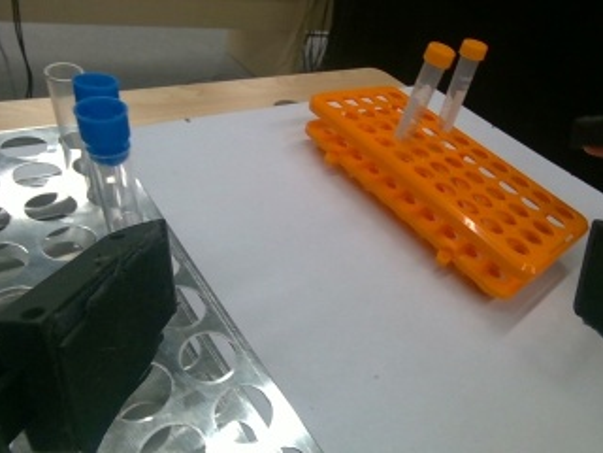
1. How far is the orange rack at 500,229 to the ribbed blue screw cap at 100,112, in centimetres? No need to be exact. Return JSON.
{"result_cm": 26}
